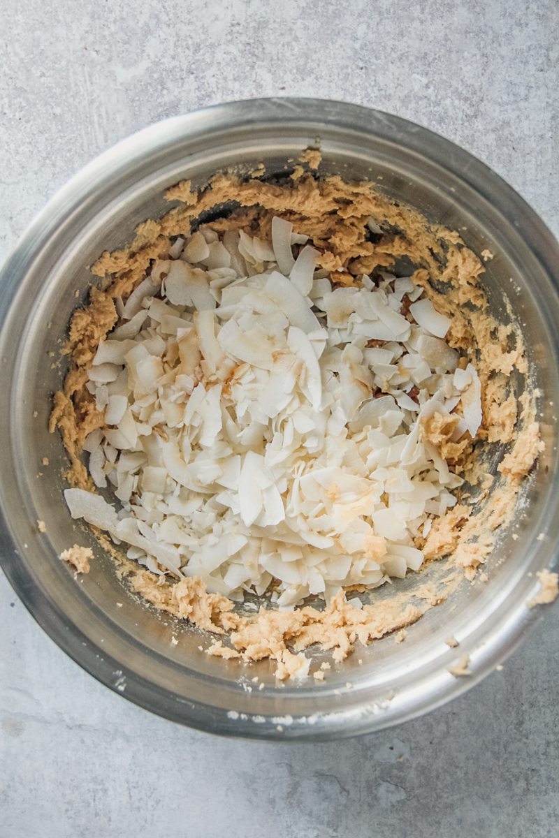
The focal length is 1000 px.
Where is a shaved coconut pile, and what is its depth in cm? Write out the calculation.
Pixel: (273, 419)
Edges: (89, 389), (471, 436)
Size in pixels = √((471 - 89)² + (436 - 389)²) = 385 px
Real size ≈ 16.0 cm
Distance = focal length · real size / size in pixels = 1000 · 16.0 / 385 = 41.6 cm
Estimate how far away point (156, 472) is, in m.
0.416
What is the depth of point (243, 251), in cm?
41.4
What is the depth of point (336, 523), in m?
0.407
